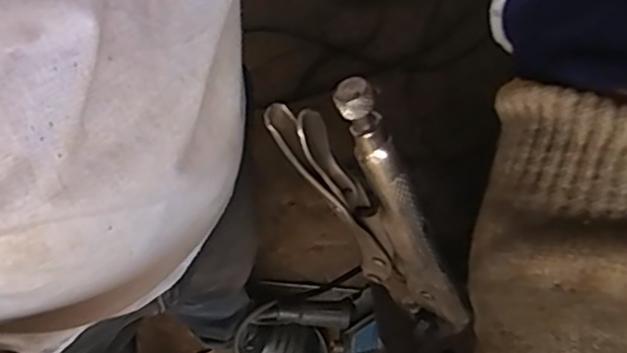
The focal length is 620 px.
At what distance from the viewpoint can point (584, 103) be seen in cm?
18.6

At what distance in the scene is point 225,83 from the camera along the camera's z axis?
0.307m

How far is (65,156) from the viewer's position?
0.765ft

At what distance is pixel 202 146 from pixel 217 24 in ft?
0.192

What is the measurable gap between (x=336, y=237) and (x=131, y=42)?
3.494 feet

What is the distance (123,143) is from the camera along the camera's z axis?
255 millimetres

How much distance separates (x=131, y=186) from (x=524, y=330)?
16.3cm

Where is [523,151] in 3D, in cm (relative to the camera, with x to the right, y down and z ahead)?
(6.9, -0.8, 20.3)

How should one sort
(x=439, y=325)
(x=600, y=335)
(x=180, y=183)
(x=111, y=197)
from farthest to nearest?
1. (x=439, y=325)
2. (x=180, y=183)
3. (x=111, y=197)
4. (x=600, y=335)

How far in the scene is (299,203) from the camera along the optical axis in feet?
4.383

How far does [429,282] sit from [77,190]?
0.528ft

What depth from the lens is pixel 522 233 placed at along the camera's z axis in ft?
0.630

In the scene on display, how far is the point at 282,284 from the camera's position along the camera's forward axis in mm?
1243

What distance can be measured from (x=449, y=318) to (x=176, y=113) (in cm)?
16.6

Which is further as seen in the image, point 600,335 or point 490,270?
point 490,270

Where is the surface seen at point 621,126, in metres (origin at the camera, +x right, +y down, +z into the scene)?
(0.091, -0.015, 0.182)

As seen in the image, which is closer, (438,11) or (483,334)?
(483,334)

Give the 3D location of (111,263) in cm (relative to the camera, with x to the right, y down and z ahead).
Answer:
(-9.5, 4.1, 29.0)

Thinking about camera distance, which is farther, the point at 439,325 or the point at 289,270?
the point at 289,270

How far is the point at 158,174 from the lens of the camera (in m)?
0.265

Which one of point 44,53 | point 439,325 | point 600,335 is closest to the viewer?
point 600,335

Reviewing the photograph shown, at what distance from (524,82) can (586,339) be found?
8.2cm

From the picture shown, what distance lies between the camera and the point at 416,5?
1.600m
